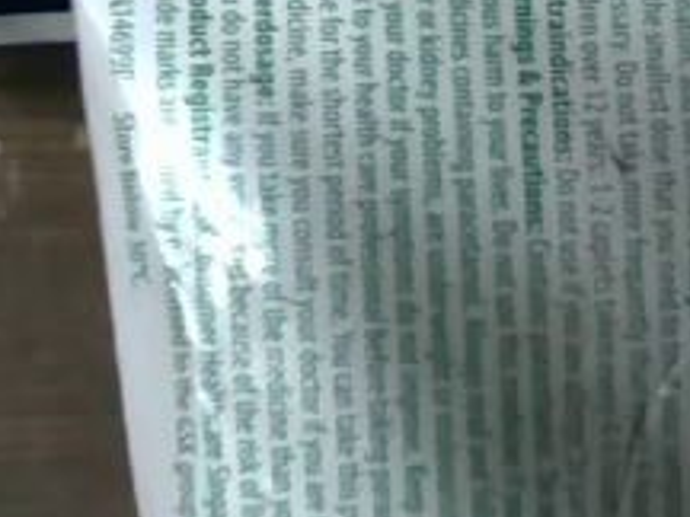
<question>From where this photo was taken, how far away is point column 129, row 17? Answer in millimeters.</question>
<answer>approximately 71 millimeters</answer>
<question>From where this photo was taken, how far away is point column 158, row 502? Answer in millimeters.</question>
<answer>approximately 74 millimeters</answer>
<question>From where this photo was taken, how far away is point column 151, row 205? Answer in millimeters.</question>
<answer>approximately 72 millimeters</answer>
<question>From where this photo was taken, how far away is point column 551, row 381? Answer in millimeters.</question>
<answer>approximately 70 millimeters</answer>
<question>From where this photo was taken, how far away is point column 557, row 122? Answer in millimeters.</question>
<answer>approximately 68 millimeters</answer>
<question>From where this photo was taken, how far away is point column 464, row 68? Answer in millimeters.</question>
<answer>approximately 69 millimeters</answer>
